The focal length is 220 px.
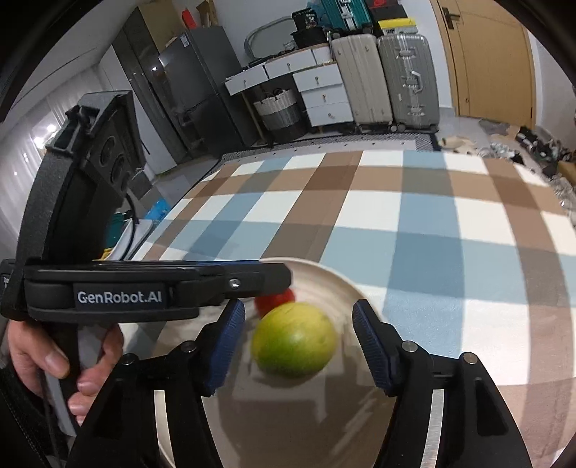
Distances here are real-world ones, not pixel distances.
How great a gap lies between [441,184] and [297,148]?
151.6 cm

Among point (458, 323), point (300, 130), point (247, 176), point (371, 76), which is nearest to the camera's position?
point (458, 323)

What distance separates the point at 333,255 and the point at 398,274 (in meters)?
0.063

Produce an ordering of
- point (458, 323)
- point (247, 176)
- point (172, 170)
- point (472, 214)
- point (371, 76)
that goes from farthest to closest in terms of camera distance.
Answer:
1. point (172, 170)
2. point (371, 76)
3. point (247, 176)
4. point (472, 214)
5. point (458, 323)

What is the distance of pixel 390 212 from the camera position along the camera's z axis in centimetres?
21.7

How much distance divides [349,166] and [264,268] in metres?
0.243

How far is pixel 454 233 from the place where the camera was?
6.75 inches

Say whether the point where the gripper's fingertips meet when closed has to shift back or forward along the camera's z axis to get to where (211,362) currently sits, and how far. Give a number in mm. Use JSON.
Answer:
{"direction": "back", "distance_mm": 60}

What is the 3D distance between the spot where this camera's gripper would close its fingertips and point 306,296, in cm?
4.0

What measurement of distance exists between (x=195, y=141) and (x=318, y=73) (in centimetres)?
172.0

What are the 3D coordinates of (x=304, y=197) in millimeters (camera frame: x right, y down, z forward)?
(7, -67, 282)

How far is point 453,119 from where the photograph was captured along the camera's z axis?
1.267m

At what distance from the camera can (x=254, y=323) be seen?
0.171m

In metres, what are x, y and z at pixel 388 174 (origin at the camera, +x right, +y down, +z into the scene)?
(0.118, -0.099, 0.262)

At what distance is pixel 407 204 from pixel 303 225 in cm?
11.8

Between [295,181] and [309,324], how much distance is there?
0.244 metres

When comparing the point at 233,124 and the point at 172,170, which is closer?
the point at 233,124

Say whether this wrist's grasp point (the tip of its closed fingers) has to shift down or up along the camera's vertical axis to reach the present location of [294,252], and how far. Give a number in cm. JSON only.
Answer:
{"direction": "up", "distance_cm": 3.4}

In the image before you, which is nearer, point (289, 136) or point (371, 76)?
point (371, 76)

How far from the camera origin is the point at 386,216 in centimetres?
21.5

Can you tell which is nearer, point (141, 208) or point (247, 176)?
point (247, 176)

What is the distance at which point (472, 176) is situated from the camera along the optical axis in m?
0.211

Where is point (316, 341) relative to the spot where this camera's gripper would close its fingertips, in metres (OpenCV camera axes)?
(0.009, 0.016, -0.010)

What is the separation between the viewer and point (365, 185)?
0.854 ft

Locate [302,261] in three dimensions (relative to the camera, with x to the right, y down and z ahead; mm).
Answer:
(3, 9, 172)

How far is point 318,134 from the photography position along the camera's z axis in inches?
64.53

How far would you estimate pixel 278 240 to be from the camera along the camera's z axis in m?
0.242
